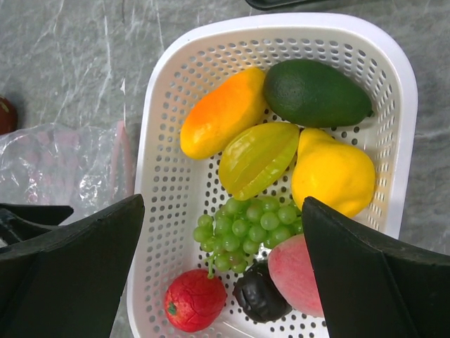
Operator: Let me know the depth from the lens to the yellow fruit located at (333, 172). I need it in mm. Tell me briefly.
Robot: Depth: 217 millimeters.
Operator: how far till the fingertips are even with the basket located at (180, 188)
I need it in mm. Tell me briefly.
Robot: Still 116 millimeters.
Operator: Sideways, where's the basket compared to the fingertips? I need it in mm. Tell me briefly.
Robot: 57 millimeters to the left or so.
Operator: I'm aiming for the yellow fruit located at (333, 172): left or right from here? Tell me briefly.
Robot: Right!
